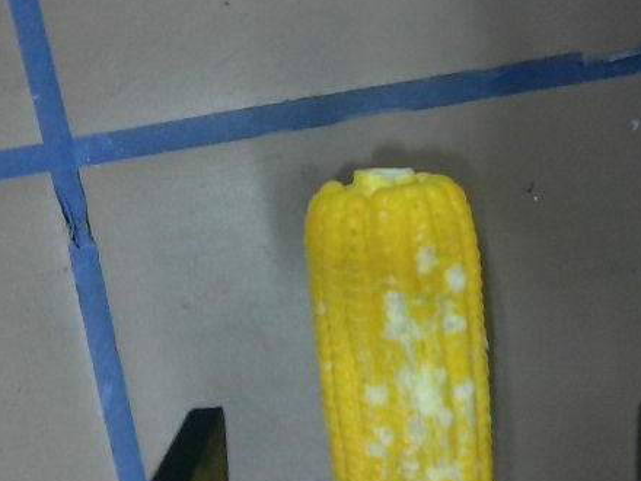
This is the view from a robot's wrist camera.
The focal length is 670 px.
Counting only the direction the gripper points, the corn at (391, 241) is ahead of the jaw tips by 1 in.
